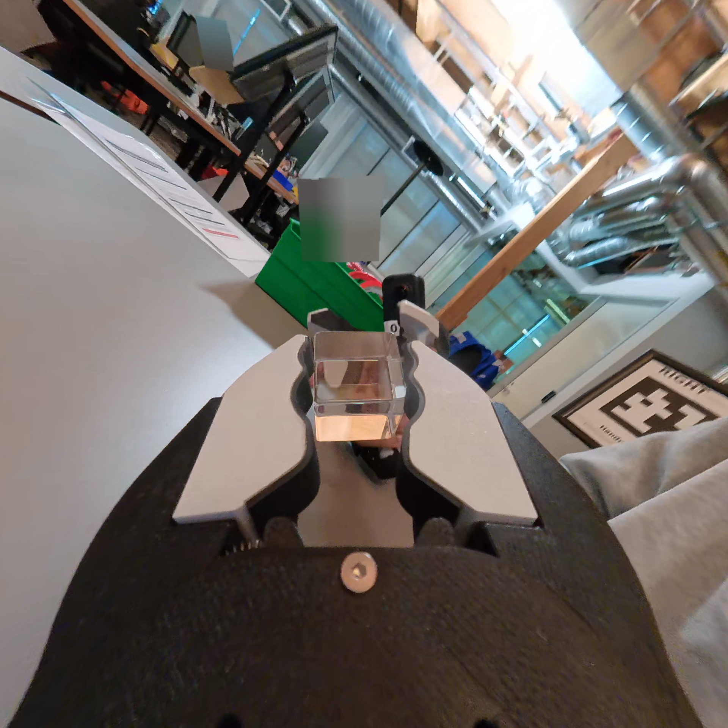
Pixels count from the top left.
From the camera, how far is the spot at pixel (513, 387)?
3731 mm
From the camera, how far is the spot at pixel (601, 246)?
3208 mm
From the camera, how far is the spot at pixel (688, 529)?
263 mm
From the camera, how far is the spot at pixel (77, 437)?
131 mm
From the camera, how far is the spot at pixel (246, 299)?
375 mm
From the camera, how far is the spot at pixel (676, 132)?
1963 mm
